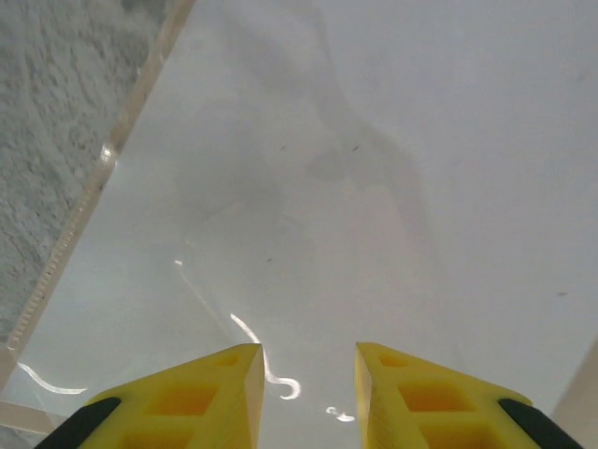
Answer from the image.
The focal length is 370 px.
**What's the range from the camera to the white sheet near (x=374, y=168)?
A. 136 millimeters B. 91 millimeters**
A

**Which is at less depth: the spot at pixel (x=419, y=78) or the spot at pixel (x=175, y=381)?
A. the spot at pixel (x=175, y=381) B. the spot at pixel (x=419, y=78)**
A

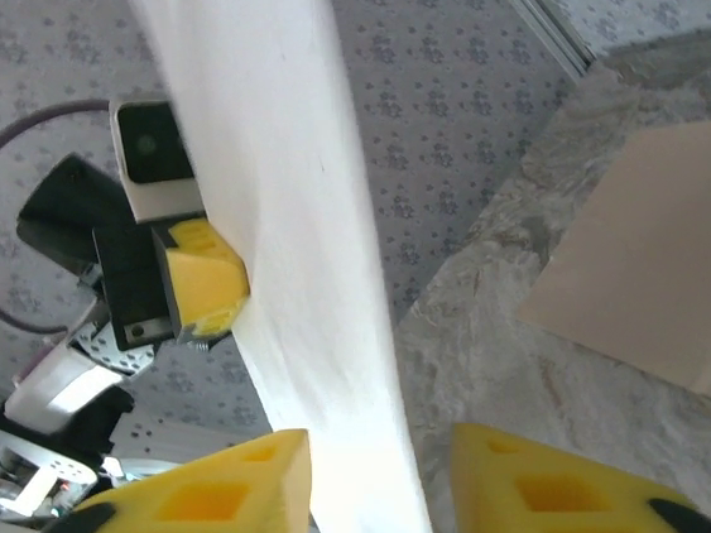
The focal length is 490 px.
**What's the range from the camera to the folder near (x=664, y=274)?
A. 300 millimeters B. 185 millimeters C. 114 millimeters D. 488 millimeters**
D

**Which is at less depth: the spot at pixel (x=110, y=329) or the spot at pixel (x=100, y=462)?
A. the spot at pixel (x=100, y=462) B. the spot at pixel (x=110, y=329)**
B

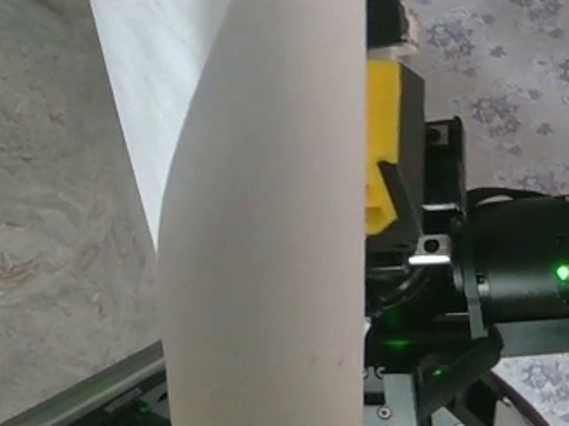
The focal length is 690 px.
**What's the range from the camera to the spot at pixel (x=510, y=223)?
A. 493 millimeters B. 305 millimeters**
B

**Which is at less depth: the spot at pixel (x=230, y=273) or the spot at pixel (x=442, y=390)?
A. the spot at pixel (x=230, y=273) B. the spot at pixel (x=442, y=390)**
A

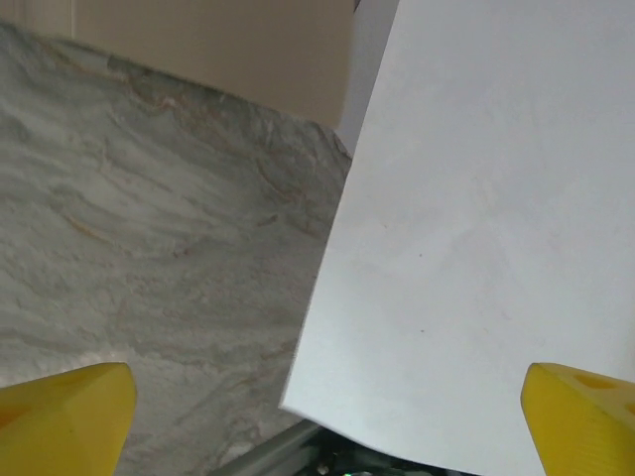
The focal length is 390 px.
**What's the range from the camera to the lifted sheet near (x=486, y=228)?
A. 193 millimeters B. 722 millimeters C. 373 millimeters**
A

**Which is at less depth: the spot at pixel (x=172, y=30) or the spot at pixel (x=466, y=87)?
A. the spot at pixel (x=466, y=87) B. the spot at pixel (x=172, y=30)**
A

